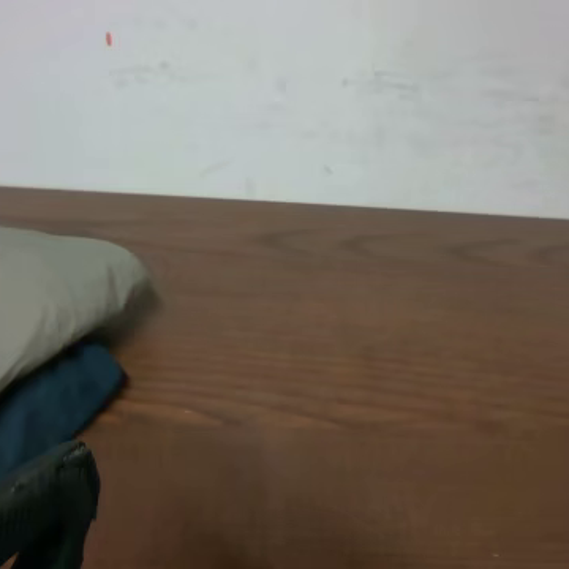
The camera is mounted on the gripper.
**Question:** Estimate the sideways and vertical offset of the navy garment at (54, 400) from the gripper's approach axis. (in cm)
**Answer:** Left 16.0 cm and down 11.1 cm.

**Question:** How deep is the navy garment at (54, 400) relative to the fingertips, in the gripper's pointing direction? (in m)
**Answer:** 0.156 m.

